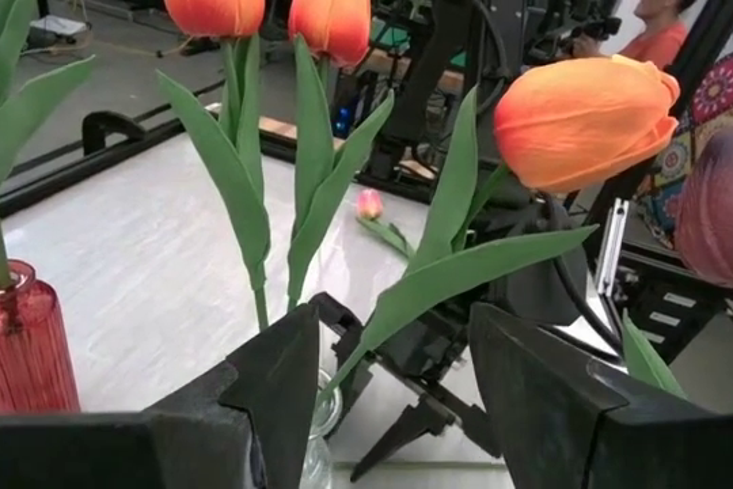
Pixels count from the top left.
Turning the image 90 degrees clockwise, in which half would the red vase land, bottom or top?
top
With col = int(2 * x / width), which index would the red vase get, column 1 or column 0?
column 0
